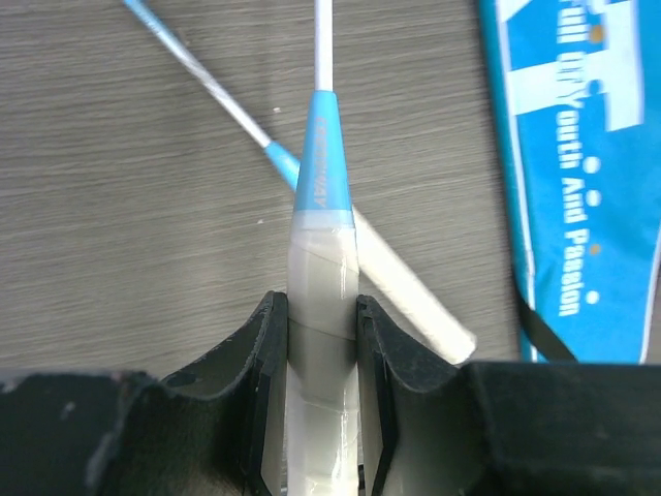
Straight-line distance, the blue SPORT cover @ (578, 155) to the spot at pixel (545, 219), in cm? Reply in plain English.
Estimated: 5.1 centimetres.
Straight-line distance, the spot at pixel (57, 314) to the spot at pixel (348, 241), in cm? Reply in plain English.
Estimated: 22.8 centimetres.
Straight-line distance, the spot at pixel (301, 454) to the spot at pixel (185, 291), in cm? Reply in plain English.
Estimated: 17.0 centimetres.
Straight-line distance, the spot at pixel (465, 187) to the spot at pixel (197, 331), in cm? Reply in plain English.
Estimated: 21.7 centimetres.
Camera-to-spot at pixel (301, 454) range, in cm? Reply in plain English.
13.7 centimetres.
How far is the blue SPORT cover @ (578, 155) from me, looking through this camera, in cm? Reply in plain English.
Depth: 28.6 centimetres.
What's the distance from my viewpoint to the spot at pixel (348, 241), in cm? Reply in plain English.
I'd say 14.2 centimetres.
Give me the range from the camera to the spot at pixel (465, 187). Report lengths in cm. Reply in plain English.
Estimated at 29.4 centimetres.
